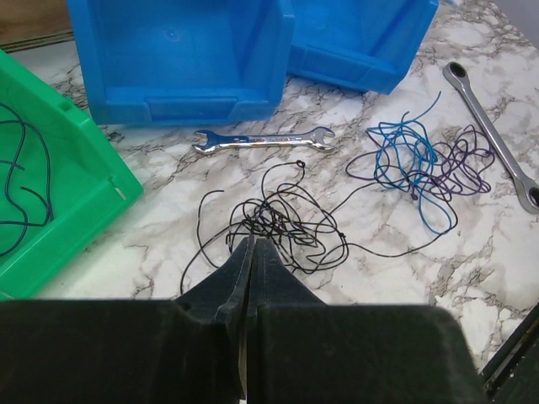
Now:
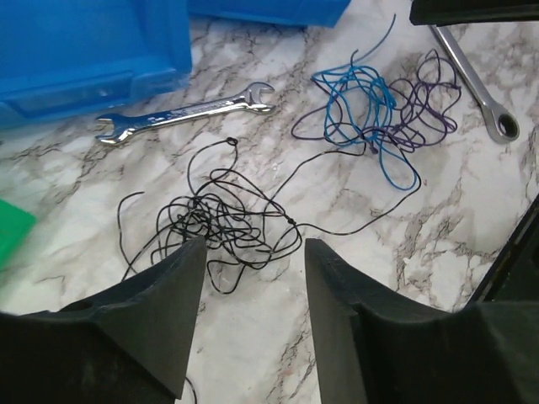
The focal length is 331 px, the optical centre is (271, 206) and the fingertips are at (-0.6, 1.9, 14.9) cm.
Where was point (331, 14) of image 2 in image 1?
[388, 83]
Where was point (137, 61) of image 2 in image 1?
[240, 91]
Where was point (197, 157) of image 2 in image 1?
[267, 174]
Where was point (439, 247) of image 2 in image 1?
[470, 293]
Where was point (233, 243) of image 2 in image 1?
[289, 246]
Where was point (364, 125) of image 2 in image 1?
[409, 170]
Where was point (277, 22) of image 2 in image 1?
[344, 84]
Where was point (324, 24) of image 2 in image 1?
[381, 91]
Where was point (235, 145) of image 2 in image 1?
[302, 167]
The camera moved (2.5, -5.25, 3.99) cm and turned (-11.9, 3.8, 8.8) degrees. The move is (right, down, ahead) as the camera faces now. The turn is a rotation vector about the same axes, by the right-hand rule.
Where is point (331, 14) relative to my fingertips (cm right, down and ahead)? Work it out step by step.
In image 1: (388, 83)
Lens distortion: small
Corrected for the turn = (388, 83) rotated by (11.9, -3.8, -8.8) degrees = (348, -16)
Shift in y = -16 - 14 = -30 px
Pixels from centre = -16 - 206 = -222 px
Depth = (focal length · move down - pixels from centre · move ahead) / shift = (331 · (-5.25) - (-222) · 3.99) / (-30) = (-1737.75 - (-885.78)) / (-30) = -851.97 / (-30) = 28.4 cm
Right of the camera ≈ 5.2 cm
Down from the camera ≈ -16.6 cm
Offset = (right, down, depth) - fingertips = (5.2, -16.6, 28.4) - (-0.6, 1.9, 14.9) = (5.8, -18.5, 13.5) cm
Between the fingers? no
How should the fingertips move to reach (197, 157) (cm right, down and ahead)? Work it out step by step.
In image 1: (267, 174)
Lens distortion: small
Corrected for the turn = (267, 174) rotated by (11.9, -3.8, -8.8) degrees = (234, 105)
Shift in y = 105 - 157 = -52 px
Pixels from centre = 105 - 206 = -101 px
Depth = (focal length · move down - pixels from centre · move ahead) / shift = (331 · (-5.25) - (-101) · 3.99) / (-52) = (-1737.75 - (-402.99)) / (-52) = -1334.76 / (-52) = 25.7 cm
Right of the camera = (x - centre x) · depth / focal length = (197 - 271) · 25.7 / 331 = -5.7 cm
Down from the camera = (y - centre y) · depth / focal length = (157 - 206) · 25.7 / 331 = -3.8 cm
Offset = (right, down, depth) - fingertips = (-5.7, -3.8, 25.7) - (-0.6, 1.9, 14.9) = (-5.1, -5.7, 10.8) cm
Between the fingers? no
